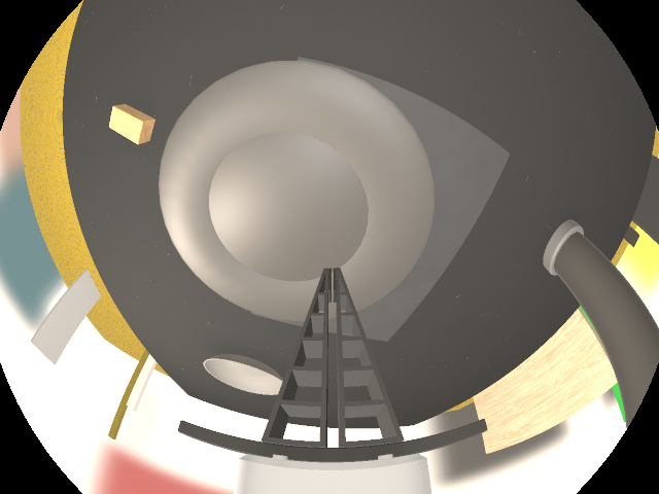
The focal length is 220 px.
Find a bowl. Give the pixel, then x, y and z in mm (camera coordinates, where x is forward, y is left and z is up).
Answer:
[244, 374], at (408, 192, -288)

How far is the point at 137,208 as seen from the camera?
19.3cm

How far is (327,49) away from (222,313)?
13.38 inches

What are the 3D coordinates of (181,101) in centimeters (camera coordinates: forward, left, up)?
(13.3, 13.3, 13.2)

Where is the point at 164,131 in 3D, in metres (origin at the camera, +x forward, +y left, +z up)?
(0.147, 0.161, 0.113)

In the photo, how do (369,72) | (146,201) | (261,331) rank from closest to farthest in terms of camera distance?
(369,72)
(146,201)
(261,331)

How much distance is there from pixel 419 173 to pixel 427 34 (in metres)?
0.123

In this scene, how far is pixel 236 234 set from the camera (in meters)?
0.204

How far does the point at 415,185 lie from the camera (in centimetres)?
16.1

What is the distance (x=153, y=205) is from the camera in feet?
0.627

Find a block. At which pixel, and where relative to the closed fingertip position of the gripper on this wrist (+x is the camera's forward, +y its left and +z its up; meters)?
(132,124), offset (-0.025, 0.190, 0.136)

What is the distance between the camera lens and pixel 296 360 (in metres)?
0.084

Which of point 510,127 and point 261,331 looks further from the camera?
point 261,331

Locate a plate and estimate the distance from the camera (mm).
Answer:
(296, 187), 177 mm

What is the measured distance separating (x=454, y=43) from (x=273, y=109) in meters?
0.161

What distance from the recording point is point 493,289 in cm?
24.5

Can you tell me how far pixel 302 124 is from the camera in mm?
145

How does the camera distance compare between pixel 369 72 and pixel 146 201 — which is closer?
pixel 369 72

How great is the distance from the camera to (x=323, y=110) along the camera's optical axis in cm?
13.6

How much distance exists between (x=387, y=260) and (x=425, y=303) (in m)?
0.105
